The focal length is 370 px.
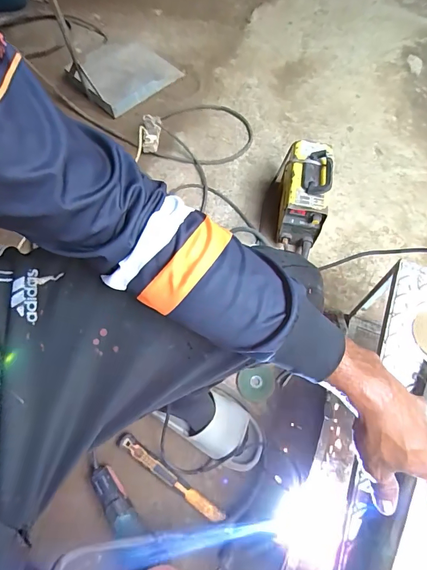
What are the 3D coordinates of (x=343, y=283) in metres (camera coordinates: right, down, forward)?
(0.354, -0.005, 0.987)

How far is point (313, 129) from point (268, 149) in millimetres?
181

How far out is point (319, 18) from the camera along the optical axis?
1.408m

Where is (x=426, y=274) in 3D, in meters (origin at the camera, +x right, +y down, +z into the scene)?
(0.388, -0.019, 0.649)

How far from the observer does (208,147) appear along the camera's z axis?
1.179 meters

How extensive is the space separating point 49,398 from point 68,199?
0.195 metres

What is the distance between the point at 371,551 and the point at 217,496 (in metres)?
0.360

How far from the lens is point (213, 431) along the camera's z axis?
751 millimetres

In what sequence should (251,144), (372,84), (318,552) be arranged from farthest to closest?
(372,84) > (251,144) > (318,552)

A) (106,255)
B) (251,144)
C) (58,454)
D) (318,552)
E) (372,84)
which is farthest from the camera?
(372,84)

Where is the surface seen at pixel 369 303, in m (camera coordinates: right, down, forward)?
(0.358, 0.041, 0.828)

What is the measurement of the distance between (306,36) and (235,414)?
1438 mm

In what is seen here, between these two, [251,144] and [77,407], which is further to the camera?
[251,144]

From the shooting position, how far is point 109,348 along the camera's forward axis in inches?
14.33

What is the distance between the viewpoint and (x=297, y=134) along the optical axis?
4.010ft

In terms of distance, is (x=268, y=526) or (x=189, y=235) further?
(x=268, y=526)

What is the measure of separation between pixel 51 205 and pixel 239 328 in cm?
16.7

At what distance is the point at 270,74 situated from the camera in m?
1.333

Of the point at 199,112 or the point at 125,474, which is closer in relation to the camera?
the point at 125,474

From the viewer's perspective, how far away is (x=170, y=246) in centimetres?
30.0

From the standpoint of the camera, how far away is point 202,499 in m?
0.752

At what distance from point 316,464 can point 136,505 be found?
37.2cm

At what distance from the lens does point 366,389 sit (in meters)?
0.298
